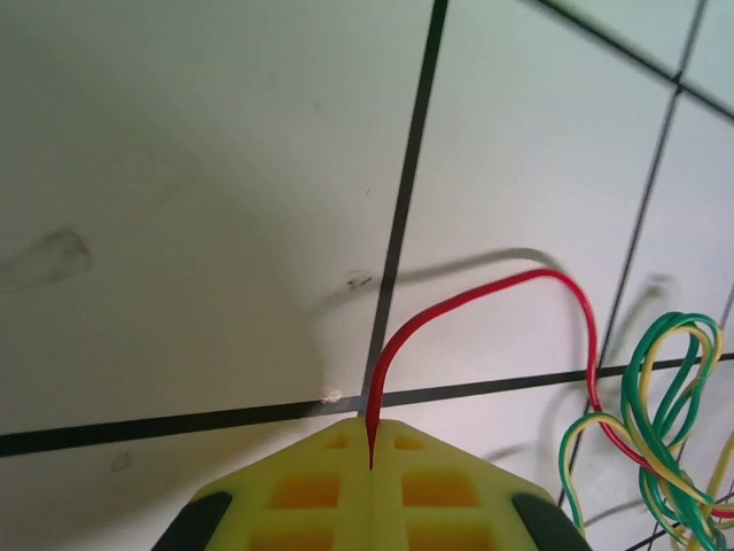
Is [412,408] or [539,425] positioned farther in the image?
[539,425]

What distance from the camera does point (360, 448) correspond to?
0.078 metres

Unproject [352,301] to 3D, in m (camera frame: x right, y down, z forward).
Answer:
(-0.003, 0.005, 0.099)

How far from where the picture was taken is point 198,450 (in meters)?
0.089

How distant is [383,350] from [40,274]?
68 mm

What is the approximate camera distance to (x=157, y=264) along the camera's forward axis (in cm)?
7.7

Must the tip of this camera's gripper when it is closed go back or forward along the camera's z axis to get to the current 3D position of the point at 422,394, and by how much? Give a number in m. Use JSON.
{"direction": "forward", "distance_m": 0.024}

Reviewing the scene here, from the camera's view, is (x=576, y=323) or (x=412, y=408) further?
(x=576, y=323)

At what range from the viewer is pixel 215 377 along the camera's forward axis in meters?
0.087

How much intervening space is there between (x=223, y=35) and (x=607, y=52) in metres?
0.105

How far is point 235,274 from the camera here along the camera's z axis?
8.4 centimetres

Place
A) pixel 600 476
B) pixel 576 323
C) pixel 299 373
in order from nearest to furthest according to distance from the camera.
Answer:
pixel 299 373 → pixel 576 323 → pixel 600 476

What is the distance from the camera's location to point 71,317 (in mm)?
72

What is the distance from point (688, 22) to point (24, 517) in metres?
0.207

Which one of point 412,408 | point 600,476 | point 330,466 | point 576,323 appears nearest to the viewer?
point 330,466

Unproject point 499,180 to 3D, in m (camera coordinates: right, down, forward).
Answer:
(0.034, -0.024, 0.113)

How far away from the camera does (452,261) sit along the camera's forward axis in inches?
4.40

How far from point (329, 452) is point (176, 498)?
0.036 meters

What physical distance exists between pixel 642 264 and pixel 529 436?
2.89 inches

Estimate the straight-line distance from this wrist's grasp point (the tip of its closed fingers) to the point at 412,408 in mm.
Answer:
26

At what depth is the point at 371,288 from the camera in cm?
10.1

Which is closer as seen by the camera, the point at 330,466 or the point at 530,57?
the point at 330,466

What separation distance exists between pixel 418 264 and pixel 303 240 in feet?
0.098

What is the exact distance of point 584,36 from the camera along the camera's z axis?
0.117 m

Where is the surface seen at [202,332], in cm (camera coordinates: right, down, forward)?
(-3.0, 1.0, 8.3)

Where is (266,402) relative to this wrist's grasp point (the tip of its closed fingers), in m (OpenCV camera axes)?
(-0.022, -0.008, 0.001)

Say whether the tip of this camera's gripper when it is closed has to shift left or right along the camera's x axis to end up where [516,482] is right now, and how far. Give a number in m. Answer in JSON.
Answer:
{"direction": "right", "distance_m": 0.021}
